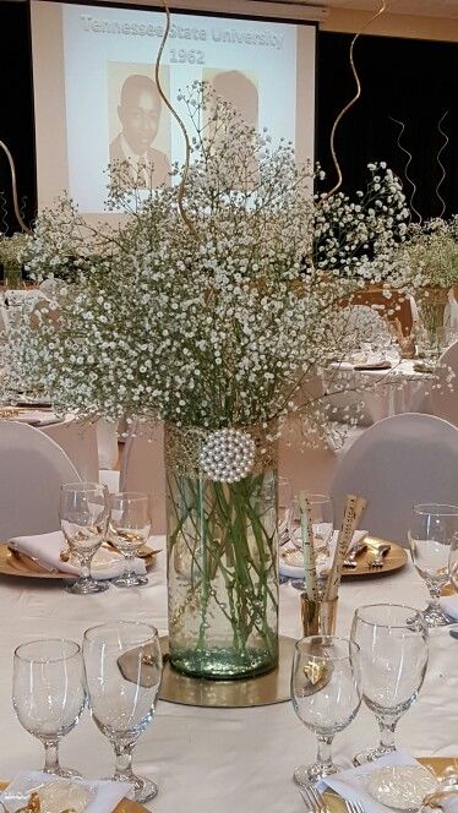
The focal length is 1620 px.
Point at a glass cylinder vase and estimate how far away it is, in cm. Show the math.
Location: (221, 562)
Opposite edges: (208, 432), (228, 677)
Apparent size = sqrt((228 - 208)^2 + (677 - 432)^2) = 246 px
Actual size: about 28.3 cm
Depth = focal length * actual size / apparent size = 1620 * 28.3 / 246 = 186.4 cm
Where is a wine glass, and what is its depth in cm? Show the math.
Location: (124, 689)
Opposite edges: (119, 621), (137, 801)
Apparent size = sqrt((137 - 119)^2 + (801 - 621)^2) = 181 px
Actual size: about 18.6 cm
Depth = focal length * actual size / apparent size = 1620 * 18.6 / 181 = 166.5 cm
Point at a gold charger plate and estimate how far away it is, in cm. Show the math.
Location: (367, 555)
Opposite edges: (295, 577), (405, 550)
Apparent size = sqrt((405 - 295)^2 + (577 - 550)^2) = 113 px
Actual size: about 15.9 cm
Depth = focal length * actual size / apparent size = 1620 * 15.9 / 113 = 227.9 cm
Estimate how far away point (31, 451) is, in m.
2.648
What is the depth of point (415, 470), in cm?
267.9
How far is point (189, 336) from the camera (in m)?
1.786
